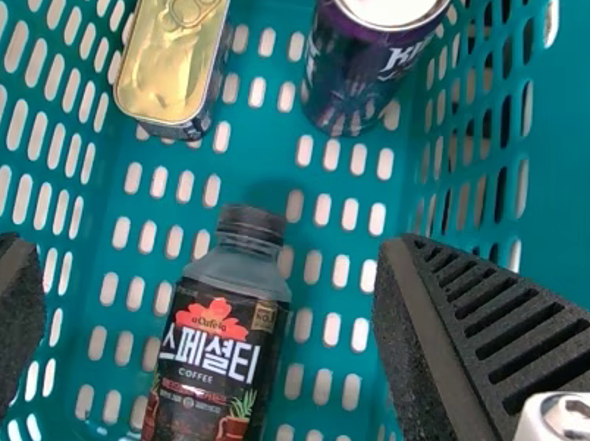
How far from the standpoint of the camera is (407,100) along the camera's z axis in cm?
38.9

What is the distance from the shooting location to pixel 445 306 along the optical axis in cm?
9.7

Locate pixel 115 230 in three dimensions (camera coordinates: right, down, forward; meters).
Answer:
(-0.119, 0.007, 0.371)

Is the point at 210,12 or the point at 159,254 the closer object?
the point at 210,12

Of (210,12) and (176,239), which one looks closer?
(210,12)

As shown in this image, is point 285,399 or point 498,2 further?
point 285,399

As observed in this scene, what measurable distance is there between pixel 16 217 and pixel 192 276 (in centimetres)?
9.6

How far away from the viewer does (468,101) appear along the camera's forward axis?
0.998ft

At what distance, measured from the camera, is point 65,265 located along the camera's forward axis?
0.33 metres

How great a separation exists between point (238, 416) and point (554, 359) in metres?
0.23

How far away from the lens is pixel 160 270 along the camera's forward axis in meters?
0.37

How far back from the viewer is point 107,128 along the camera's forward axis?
1.182 ft

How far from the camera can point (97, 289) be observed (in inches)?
14.43

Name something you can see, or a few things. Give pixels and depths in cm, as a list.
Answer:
- coffee bottle (215, 367): 29.5 cm

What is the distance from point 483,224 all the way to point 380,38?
0.09 metres

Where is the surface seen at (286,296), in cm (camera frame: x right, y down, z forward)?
(-0.5, 4.1, 31.4)

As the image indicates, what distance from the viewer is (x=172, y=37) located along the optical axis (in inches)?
13.44

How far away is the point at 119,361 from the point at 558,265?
0.27 metres
